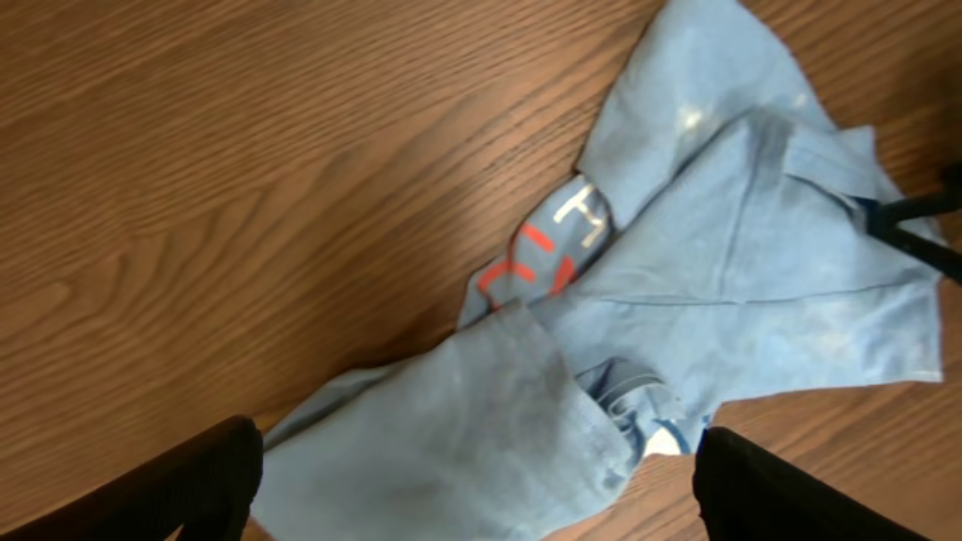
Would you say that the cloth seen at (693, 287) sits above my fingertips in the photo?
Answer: Yes
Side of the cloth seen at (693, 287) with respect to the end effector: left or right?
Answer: Right
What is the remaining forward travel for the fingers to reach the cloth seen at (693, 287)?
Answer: 18.4 centimetres
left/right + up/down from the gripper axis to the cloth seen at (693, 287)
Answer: 12.5 centimetres right and 6.3 centimetres down
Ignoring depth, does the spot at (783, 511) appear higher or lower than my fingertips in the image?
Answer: Lower
